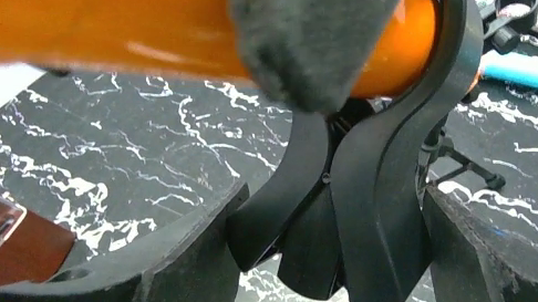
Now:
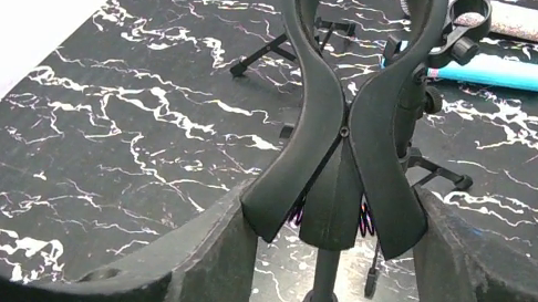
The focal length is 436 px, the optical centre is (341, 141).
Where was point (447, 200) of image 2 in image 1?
[476, 198]
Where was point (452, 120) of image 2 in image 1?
[493, 119]
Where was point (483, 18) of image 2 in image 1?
[529, 9]
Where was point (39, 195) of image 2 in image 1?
[93, 141]
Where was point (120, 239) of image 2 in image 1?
[158, 191]
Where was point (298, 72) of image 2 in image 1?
hidden
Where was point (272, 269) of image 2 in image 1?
hidden
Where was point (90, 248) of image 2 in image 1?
[130, 195]
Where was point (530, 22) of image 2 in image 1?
out of view
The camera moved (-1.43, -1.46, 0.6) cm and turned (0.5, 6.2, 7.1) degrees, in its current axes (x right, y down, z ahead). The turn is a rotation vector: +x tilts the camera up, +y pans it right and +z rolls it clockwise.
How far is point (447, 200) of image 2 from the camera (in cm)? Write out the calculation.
Match in image 1: (476, 198)
Lens distortion: small
With the camera's turn undone = (476, 198) rotated by (-0.5, -6.2, -7.1) degrees = (432, 186)
Disparity in x = 432 - 447 = -15 px
Pixels from centre = 432 - 341 = 91 px
Depth = (focal length * move right - pixels from centre * move ahead) / disparity = (436 * (-1.43) - 91 * 0.6) / (-15) = (-623.48 - 54.6) / (-15) = -678.08 / (-15) = 45.2 cm
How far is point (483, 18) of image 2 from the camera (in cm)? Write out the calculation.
Match in image 1: (529, 9)
Lens distortion: small
With the camera's turn undone = (529, 9) rotated by (-0.5, -6.2, -7.1) degrees = (459, -1)
Disparity in x = 459 - 483 = -24 px
Pixels from centre = 459 - 341 = 118 px
Depth = (focal length * move right - pixels from centre * move ahead) / disparity = (436 * (-1.43) - 118 * 0.6) / (-24) = (-623.48 - 70.8) / (-24) = -694.28 / (-24) = 28.9 cm
